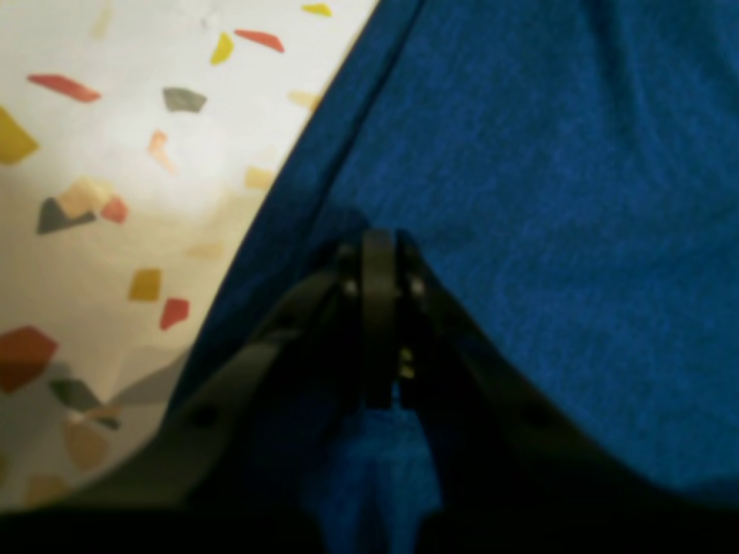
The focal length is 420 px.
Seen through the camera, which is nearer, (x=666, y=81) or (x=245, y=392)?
(x=245, y=392)

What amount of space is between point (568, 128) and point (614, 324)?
0.067m

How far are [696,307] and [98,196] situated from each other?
191mm

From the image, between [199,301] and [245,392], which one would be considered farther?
[199,301]

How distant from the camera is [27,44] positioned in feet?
0.336

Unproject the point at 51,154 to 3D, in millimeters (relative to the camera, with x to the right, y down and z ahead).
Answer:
(-77, -30, 102)

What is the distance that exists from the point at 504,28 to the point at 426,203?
67 millimetres

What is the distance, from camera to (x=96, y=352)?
0.100 m

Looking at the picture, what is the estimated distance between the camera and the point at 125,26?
10.9 centimetres

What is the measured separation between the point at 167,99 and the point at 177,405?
7.9 centimetres

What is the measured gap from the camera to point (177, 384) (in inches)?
4.09

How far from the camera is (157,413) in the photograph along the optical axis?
0.335 ft

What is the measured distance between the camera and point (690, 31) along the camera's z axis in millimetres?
156

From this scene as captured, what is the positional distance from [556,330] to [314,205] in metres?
0.085

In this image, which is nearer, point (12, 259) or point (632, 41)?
point (12, 259)

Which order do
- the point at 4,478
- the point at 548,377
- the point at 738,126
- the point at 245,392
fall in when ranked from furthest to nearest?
the point at 738,126 → the point at 548,377 → the point at 4,478 → the point at 245,392

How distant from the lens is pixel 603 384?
13.6cm

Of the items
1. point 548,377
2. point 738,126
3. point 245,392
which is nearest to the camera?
point 245,392

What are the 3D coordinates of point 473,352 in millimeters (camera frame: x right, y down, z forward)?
(19, 14, 76)

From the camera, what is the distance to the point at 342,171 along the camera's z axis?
11.8 centimetres

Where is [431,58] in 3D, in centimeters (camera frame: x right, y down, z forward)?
(1.9, -6.8, 13.0)

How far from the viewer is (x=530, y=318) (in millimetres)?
129

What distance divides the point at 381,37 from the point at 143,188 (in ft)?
0.268
